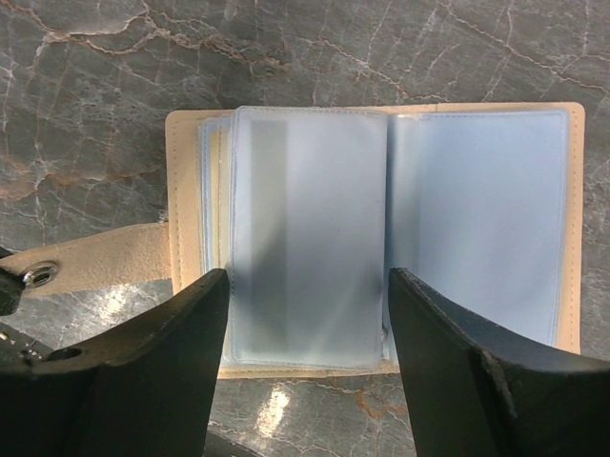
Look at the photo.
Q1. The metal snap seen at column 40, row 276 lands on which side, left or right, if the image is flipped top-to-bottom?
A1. Left

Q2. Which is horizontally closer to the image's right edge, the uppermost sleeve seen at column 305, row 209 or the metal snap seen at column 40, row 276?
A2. The uppermost sleeve

